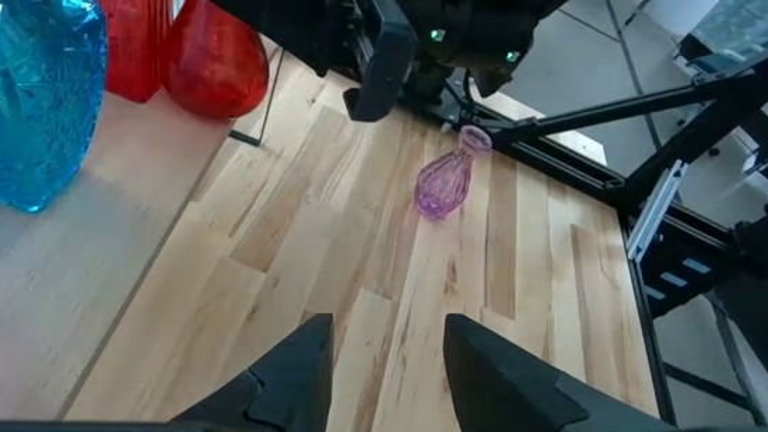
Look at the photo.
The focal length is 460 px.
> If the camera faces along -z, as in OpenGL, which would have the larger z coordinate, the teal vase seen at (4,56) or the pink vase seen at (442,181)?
the teal vase
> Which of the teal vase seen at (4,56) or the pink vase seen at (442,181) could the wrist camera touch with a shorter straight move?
the teal vase
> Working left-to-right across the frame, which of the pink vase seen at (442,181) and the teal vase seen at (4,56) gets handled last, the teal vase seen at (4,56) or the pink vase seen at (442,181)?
the pink vase
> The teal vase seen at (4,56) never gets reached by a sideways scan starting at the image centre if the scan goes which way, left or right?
right
